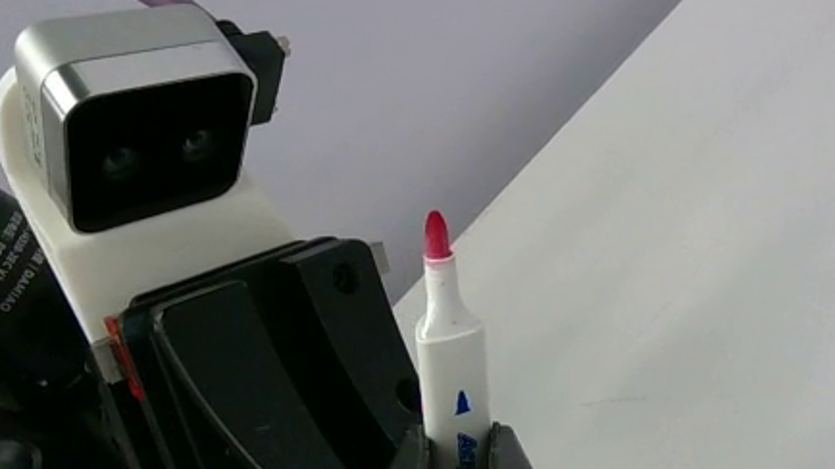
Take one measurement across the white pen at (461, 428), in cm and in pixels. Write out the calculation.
Real size ≈ 1.2 cm
Endpoints: (425, 431), (488, 426)
Size in the image = √((488 − 425)² + (431 − 426)²) = 63 px
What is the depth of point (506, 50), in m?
0.685
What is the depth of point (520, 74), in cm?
70.0
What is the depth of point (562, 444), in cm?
49.1
